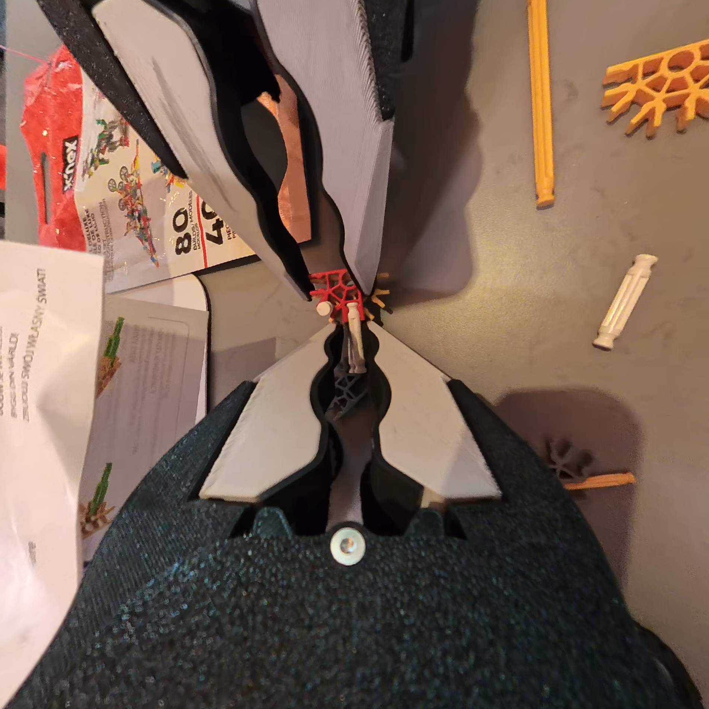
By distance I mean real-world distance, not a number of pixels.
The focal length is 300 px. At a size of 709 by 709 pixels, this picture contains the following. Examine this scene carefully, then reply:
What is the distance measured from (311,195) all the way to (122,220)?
18.3 centimetres

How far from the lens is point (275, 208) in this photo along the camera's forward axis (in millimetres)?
118

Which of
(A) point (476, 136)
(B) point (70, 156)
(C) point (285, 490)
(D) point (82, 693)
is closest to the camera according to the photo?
(D) point (82, 693)

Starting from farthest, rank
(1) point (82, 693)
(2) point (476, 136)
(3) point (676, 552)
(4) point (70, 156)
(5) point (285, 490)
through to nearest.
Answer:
(4) point (70, 156) → (2) point (476, 136) → (3) point (676, 552) → (5) point (285, 490) → (1) point (82, 693)

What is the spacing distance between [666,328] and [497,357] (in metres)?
0.054

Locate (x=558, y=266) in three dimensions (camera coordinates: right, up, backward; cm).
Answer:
(8.0, 3.4, -11.7)

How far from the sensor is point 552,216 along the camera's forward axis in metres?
0.117

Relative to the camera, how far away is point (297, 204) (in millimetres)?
164

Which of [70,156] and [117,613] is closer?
[117,613]

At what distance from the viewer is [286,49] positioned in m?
0.075

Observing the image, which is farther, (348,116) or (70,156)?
(70,156)

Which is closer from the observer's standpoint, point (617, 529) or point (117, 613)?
point (117, 613)

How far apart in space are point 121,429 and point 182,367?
34 millimetres

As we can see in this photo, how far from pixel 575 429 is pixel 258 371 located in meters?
0.164

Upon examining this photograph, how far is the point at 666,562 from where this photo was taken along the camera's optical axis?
0.342 ft

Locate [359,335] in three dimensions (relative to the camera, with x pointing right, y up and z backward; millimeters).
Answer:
(2, 8, -134)

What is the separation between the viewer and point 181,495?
6.3cm

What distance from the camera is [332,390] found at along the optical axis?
0.108 meters

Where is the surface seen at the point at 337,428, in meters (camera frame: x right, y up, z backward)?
(-0.009, -0.040, -0.163)

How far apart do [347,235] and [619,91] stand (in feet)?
0.345

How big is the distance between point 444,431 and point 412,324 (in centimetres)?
7.4

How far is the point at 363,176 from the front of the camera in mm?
93

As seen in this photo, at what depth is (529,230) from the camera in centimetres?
12.1
